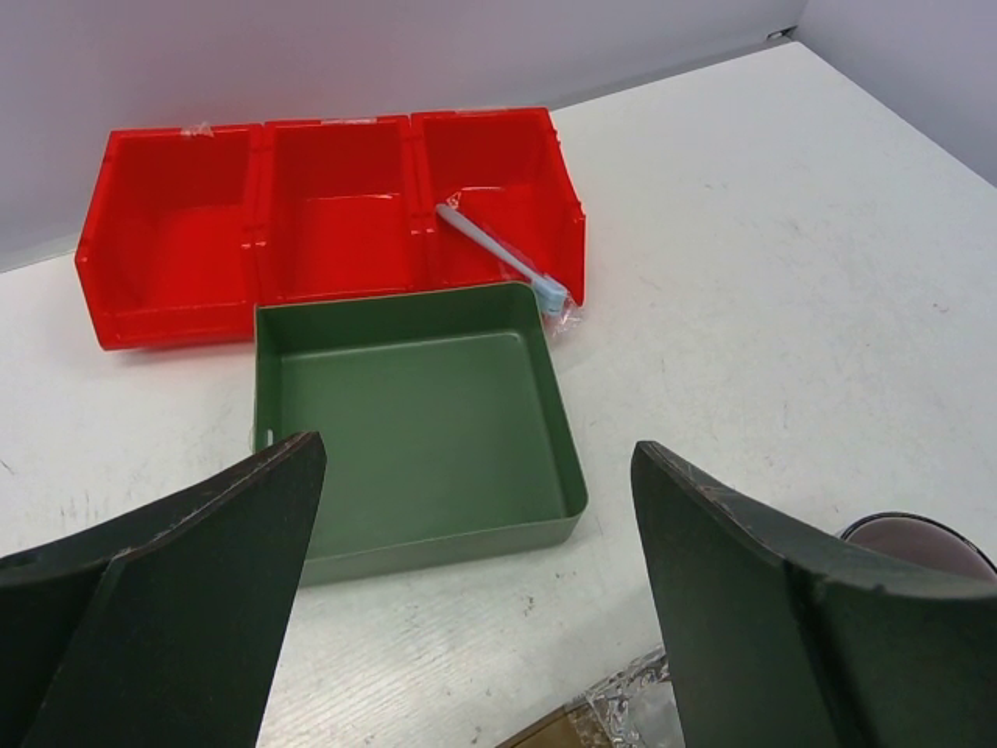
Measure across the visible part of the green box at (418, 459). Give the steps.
Actual size: about 19.0 cm
Edge pixels: (394, 297), (435, 565)
Size in the image = sqrt((435 - 394)^2 + (565 - 297)^2) = 271 px
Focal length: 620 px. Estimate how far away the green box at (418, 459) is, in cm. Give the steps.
Distance from the camera = focal length * actual size / size in the image = 620 * 19.0 / 271 = 43.5 cm
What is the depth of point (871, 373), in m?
0.49
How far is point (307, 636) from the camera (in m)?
0.37
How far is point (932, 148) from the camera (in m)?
0.65
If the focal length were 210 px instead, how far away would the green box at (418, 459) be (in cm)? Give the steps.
Distance from the camera = focal length * actual size / size in the image = 210 * 19.0 / 271 = 14.7 cm
